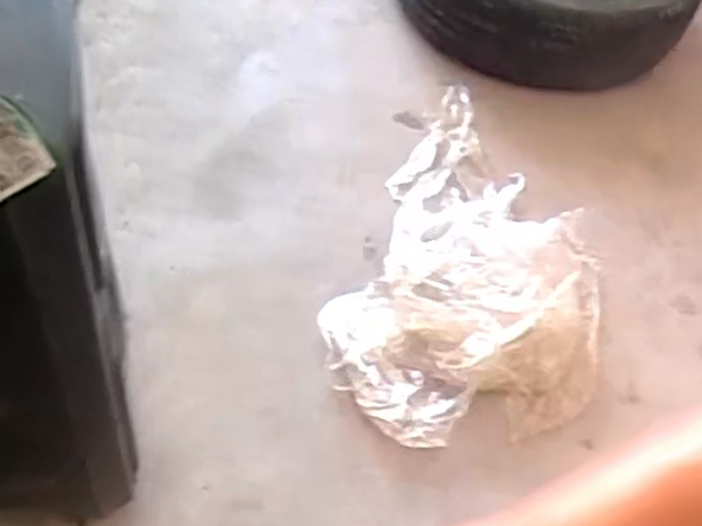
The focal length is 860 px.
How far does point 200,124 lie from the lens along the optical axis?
1.404 meters

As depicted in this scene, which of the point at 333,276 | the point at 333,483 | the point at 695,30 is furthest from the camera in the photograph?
the point at 695,30

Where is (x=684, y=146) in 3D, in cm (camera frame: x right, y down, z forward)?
(58.9, -20.6, 151.1)

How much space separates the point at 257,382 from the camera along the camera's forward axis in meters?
1.157

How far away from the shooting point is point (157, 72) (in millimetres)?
1453

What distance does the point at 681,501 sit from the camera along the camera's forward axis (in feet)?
0.966

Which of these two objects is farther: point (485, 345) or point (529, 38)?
point (529, 38)

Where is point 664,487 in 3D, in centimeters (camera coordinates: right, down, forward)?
(10.8, 7.7, 29.5)

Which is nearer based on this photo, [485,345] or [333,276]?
[485,345]

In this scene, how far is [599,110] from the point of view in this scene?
156.3cm

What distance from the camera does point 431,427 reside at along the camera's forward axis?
3.637 ft

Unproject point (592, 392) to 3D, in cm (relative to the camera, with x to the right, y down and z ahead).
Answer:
(33.3, 17.9, 118.2)

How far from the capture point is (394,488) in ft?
3.569

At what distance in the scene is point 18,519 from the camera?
0.971 metres

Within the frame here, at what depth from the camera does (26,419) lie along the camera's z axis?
774 mm

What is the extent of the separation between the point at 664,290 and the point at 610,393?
21.9 cm

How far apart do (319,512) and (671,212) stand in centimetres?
79.8

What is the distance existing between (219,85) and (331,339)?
1.733ft

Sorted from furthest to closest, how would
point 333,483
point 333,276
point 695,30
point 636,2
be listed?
point 695,30 → point 636,2 → point 333,276 → point 333,483

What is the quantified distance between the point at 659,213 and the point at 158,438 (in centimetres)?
90.2

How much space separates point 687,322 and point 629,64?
0.495m

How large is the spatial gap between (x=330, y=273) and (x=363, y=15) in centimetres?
57.9
